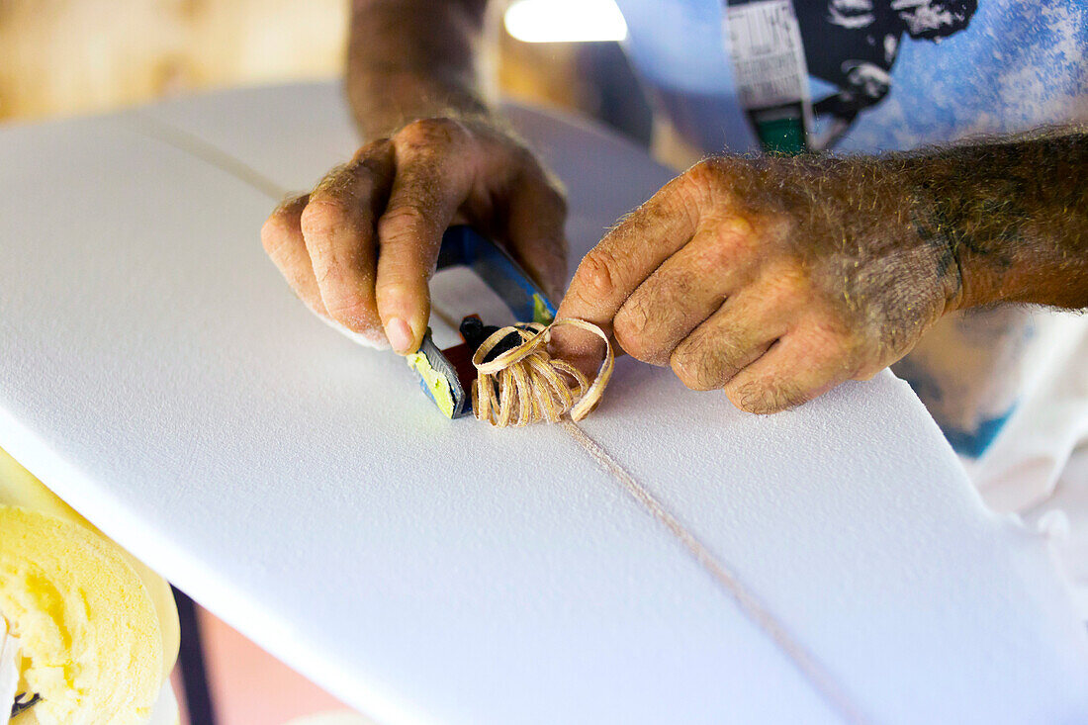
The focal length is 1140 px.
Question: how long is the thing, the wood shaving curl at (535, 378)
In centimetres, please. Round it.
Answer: 5 cm

